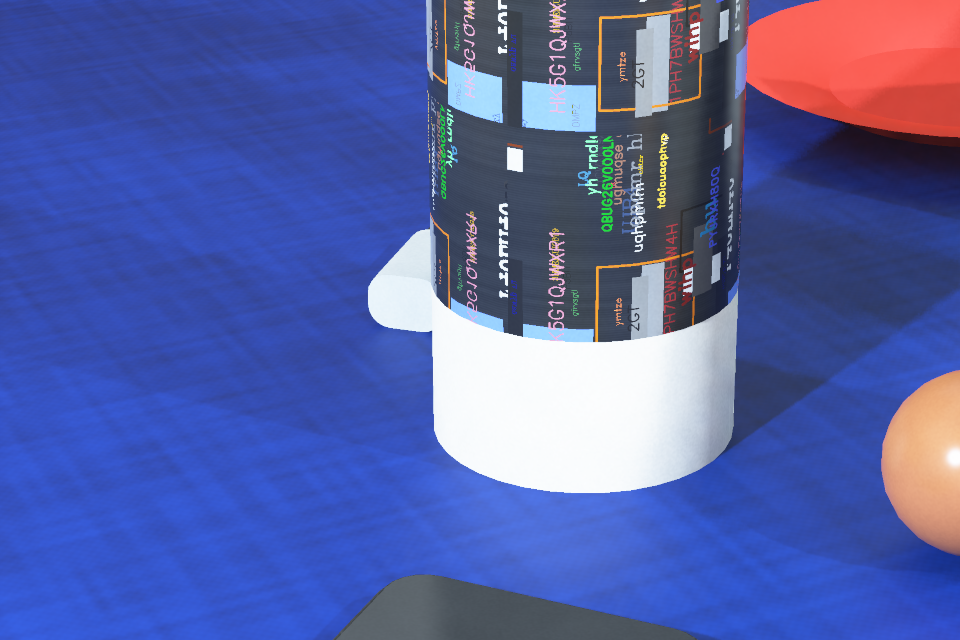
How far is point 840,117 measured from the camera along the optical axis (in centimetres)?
81.0

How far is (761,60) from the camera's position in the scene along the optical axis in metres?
0.867

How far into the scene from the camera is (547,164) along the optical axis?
1.901 ft

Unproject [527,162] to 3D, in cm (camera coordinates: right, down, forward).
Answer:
(1.1, -3.6, 58.1)

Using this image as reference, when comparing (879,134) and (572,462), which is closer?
(572,462)

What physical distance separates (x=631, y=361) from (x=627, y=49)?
0.077 meters

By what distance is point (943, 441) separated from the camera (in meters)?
0.562

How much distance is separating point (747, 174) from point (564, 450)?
0.723ft

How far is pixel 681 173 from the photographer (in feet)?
1.921

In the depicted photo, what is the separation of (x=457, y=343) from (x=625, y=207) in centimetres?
5.9

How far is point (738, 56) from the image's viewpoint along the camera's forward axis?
59.0 cm

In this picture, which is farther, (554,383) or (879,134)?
(879,134)

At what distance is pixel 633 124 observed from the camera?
1.887 feet

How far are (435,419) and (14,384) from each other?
0.116 m

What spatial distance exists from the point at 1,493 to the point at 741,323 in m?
0.211

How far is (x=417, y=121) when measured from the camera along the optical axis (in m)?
0.852

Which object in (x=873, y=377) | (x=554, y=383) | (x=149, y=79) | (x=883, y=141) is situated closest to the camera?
(x=554, y=383)

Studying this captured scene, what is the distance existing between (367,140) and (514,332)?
0.248 metres

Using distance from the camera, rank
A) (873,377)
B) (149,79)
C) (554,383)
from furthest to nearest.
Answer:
1. (149,79)
2. (873,377)
3. (554,383)

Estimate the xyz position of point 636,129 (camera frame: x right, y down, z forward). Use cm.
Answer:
(3.5, -4.3, 57.6)

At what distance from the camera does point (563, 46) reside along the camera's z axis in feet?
1.861

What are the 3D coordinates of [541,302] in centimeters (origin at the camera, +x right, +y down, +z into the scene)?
(1.4, -0.4, 59.4)
